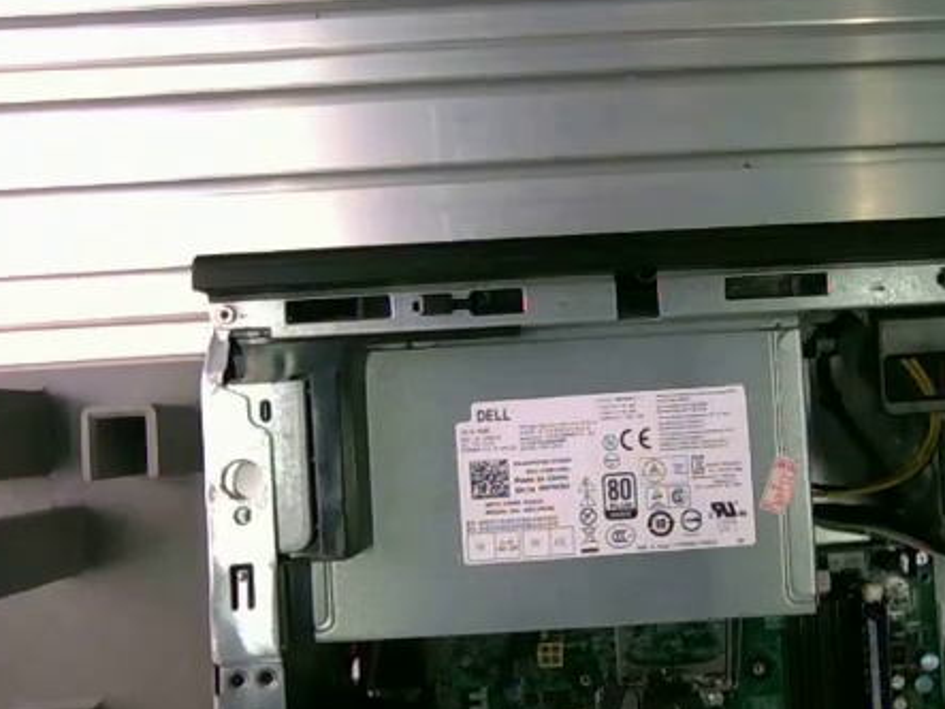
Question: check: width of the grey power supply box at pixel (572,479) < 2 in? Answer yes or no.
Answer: No.

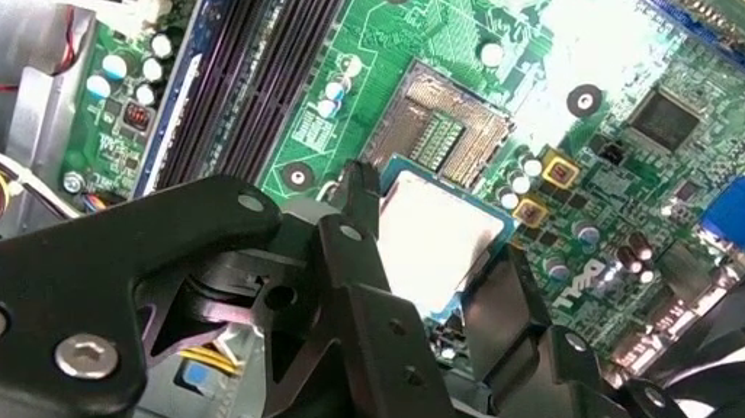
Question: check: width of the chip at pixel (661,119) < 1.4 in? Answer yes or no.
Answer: Yes.

